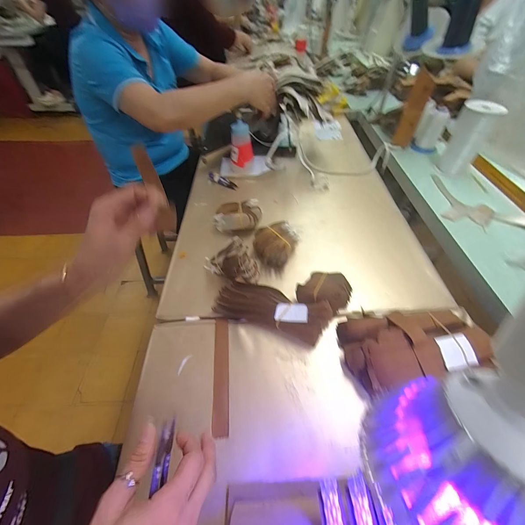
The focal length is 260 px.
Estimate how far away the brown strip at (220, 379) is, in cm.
38.4
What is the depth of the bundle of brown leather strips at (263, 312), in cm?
42.7
